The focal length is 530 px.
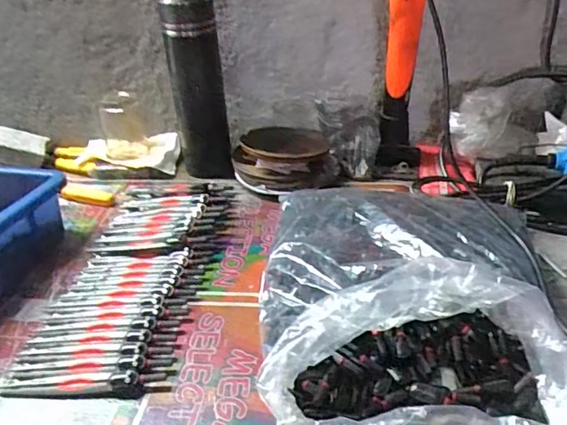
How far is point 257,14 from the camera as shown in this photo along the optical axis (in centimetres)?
68.0

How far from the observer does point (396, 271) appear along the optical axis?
0.38 meters

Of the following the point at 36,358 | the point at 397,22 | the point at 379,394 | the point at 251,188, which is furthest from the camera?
the point at 251,188

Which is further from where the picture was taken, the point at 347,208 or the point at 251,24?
the point at 251,24

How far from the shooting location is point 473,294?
0.37 meters

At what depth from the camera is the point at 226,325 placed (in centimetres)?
46.7

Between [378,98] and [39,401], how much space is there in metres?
0.53

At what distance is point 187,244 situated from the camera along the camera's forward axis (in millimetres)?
546

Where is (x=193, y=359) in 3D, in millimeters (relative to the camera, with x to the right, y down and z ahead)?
(-74, 122, 437)

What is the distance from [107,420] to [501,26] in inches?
24.85

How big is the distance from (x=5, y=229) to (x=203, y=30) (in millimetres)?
314

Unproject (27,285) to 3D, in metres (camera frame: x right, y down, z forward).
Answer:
(-0.257, 0.074, 0.539)

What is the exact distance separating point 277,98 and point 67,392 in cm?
46.7

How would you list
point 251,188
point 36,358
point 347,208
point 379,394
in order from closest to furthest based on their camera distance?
point 379,394 < point 36,358 < point 347,208 < point 251,188

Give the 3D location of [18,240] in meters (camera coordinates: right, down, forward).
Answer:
(-0.257, 0.027, 0.522)

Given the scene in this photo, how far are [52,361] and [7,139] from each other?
40.1 cm

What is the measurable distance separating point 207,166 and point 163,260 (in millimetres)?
197

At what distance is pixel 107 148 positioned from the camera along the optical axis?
72.4 cm

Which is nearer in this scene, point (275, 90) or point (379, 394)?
point (379, 394)

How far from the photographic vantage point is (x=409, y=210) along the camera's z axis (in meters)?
0.51

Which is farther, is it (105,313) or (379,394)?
(105,313)

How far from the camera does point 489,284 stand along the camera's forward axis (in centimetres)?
36.4

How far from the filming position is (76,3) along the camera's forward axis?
2.387 ft
